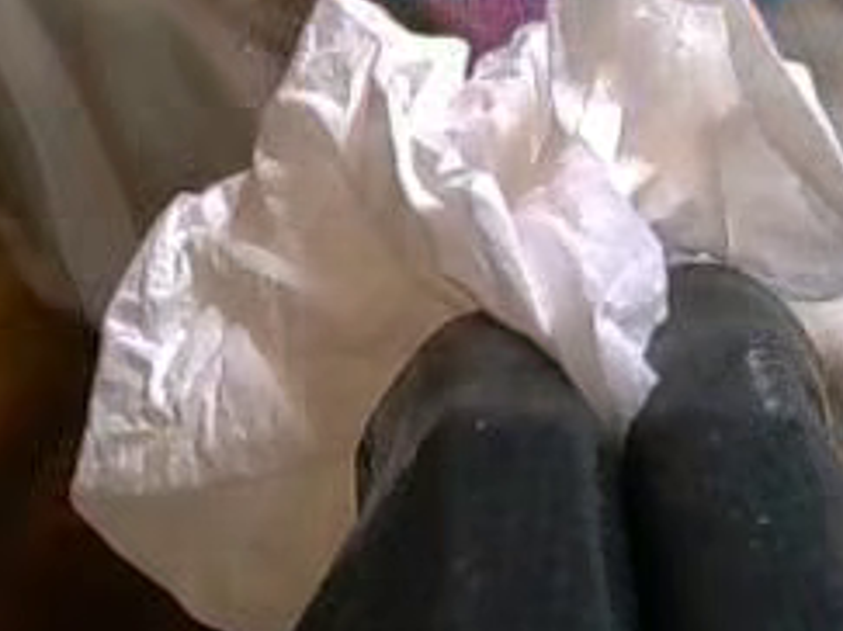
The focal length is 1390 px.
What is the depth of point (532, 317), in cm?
7.8
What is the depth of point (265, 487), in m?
0.109
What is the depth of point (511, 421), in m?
0.065
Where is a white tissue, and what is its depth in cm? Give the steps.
Location: (362, 247)
Endpoints: (86, 443), (771, 42)
Span in the image = √((771 − 86)² + (443 − 42)²) = 794 px
Real span ≈ 6.3 cm
Depth = focal length × real span ÷ span in the image = 1390 × 6.3 ÷ 794 = 11.0 cm
